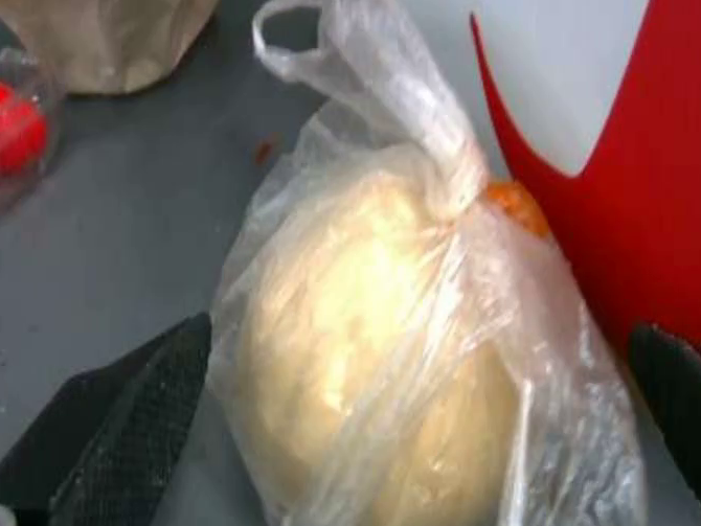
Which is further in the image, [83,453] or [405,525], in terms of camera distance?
[405,525]

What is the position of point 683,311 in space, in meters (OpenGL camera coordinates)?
(0.084, -0.009, -0.124)

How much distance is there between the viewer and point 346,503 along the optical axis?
9.6cm

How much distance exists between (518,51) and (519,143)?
2.1cm

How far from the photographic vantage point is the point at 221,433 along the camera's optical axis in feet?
0.462

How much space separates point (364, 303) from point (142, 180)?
0.498 ft

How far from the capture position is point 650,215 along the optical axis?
0.126 metres

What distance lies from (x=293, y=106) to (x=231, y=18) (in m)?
0.101

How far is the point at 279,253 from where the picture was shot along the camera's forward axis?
115mm

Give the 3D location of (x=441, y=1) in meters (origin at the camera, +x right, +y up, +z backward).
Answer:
(0.031, 0.066, -0.175)

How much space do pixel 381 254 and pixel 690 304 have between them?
0.082 metres

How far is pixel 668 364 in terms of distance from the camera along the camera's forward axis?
10.3 centimetres

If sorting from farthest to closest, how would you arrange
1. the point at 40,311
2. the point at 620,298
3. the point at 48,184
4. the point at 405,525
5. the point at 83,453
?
the point at 48,184 → the point at 40,311 → the point at 620,298 → the point at 405,525 → the point at 83,453

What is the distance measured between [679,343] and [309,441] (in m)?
0.078

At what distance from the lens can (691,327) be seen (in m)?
0.124

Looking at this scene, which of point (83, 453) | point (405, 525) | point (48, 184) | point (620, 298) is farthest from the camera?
point (48, 184)

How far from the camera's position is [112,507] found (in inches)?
3.13

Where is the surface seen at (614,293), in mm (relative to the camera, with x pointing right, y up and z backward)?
(76, -6, -142)

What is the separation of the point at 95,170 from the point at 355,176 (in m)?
0.156

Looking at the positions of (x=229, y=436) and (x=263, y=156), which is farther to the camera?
(x=263, y=156)

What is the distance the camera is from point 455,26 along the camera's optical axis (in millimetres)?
172

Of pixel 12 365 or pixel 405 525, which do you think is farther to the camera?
pixel 12 365

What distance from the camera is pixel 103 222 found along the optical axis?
7.93 inches
